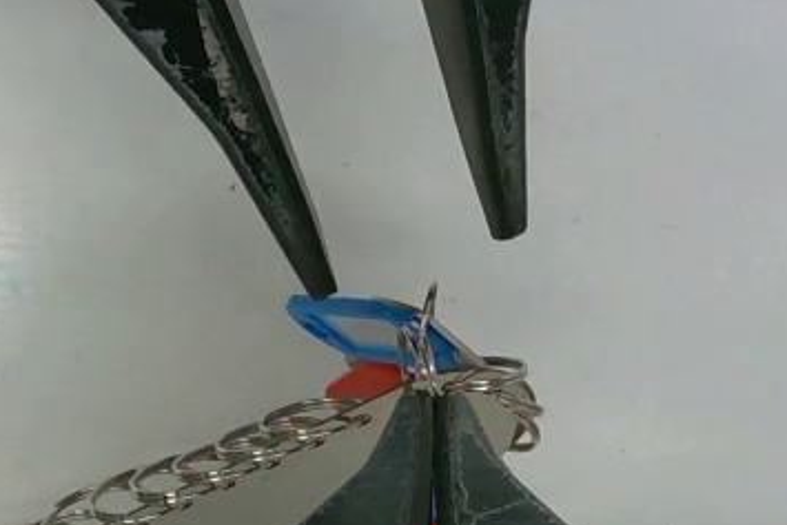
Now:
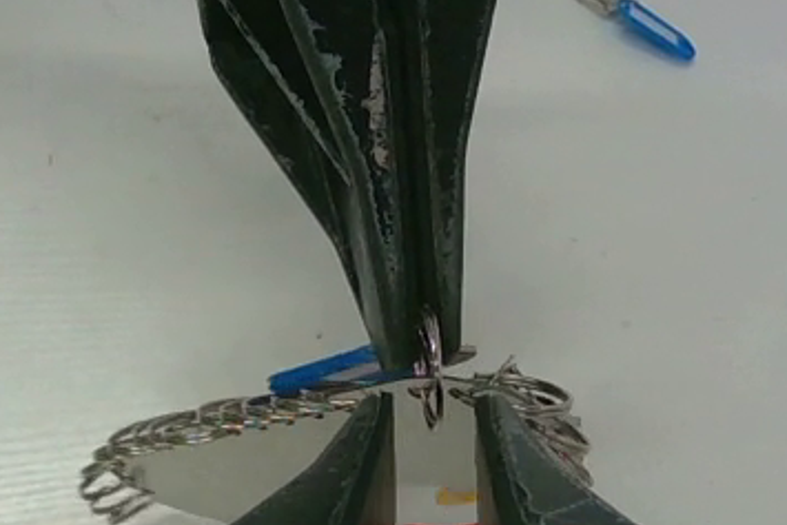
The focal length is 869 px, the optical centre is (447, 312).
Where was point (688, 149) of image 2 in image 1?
[670, 28]
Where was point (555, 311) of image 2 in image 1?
hidden
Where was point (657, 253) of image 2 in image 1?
[619, 144]
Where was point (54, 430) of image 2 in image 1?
out of view
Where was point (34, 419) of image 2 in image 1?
out of view
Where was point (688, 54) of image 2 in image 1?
out of view
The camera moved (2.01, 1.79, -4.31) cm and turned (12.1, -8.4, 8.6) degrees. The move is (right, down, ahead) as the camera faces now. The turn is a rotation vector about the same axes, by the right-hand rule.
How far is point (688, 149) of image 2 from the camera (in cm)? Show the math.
In image 1: (670, 28)
Lens distortion: small
Without the rotation = (670, 28) rotated by (-12.1, 8.4, -8.6) degrees = (765, 173)
Shift in x = 765 - 688 = 77 px
Pixels from centre = 765 - 447 = 318 px
Depth = (focal length * move right - pixels from centre * move ahead) / shift = (869 * 2.01 - 318 * (-4.31)) / 77 = (1746.69 - (-1370.58)) / 77 = 3117.27 / 77 = 40.5 cm
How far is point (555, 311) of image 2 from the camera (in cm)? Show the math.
In image 1: hidden, so can't triangulate
Depth ≈ 35.1 cm
